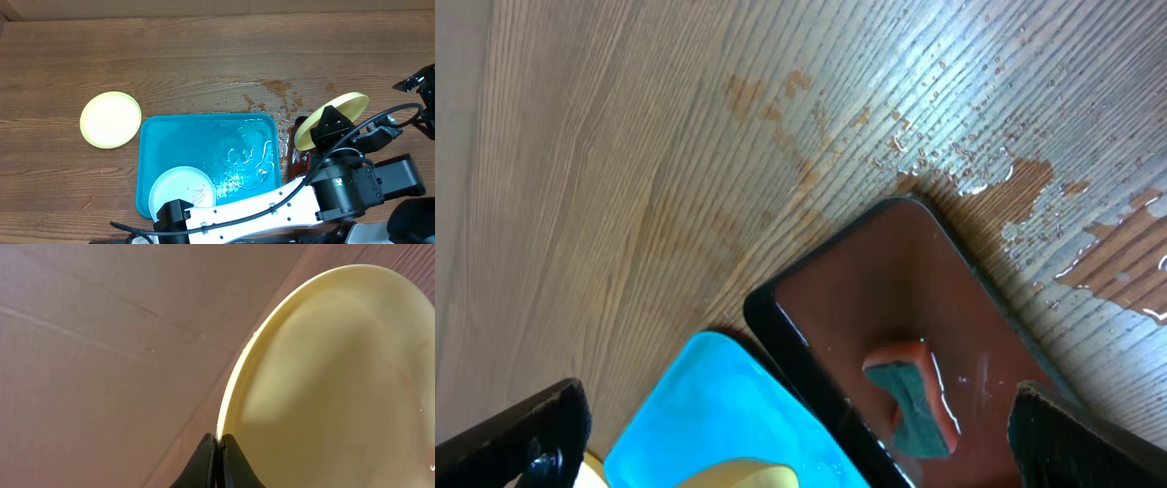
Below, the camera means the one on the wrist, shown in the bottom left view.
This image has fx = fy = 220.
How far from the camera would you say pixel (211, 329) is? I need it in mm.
Pixel (211, 329) is at a depth of 637 mm.

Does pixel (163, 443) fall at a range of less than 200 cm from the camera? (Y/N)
Y.

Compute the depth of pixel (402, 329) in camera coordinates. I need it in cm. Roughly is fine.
From the lens, pixel (402, 329) is about 16 cm away.

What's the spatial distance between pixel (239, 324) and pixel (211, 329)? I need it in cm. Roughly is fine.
Pixel (239, 324) and pixel (211, 329) sit about 8 cm from each other.

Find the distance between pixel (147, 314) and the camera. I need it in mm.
Relative to the camera, pixel (147, 314) sits at a depth of 564 mm.

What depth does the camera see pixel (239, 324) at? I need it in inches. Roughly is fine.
The z-distance from the camera to pixel (239, 324) is 26 in.

